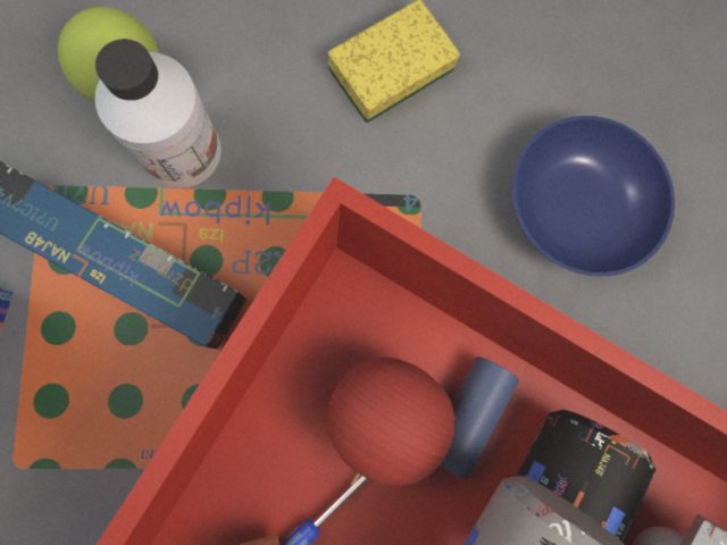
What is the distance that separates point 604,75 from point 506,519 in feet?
1.19

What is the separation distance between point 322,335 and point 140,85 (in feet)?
0.66

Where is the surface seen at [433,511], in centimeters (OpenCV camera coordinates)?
(4.9, 16.8, 39.7)

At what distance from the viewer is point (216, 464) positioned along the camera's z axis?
39.3 centimetres

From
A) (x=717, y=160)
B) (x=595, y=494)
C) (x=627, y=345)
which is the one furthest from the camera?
(x=717, y=160)

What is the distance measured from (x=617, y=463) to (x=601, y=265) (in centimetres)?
14.6

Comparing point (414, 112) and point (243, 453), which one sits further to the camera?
point (414, 112)

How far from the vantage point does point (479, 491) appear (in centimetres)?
40.1

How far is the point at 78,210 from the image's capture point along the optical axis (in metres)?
0.38

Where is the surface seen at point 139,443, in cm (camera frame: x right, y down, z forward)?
(-15.6, 11.9, 39.4)

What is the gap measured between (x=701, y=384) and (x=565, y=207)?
16.8 cm

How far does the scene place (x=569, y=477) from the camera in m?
0.34

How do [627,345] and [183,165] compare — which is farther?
[627,345]

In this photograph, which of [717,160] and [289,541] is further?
[717,160]

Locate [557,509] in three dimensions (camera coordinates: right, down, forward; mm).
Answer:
(97, 119, 283)

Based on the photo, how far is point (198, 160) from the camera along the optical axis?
1.295 ft

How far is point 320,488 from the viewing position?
39.4cm

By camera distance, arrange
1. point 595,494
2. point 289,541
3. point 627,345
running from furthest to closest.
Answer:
point 627,345 > point 289,541 > point 595,494

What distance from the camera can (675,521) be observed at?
1.333ft

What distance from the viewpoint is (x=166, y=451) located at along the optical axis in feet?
0.92

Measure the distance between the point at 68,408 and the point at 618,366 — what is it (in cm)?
35.7

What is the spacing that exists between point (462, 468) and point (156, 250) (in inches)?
9.77

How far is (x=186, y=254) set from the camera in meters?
0.42
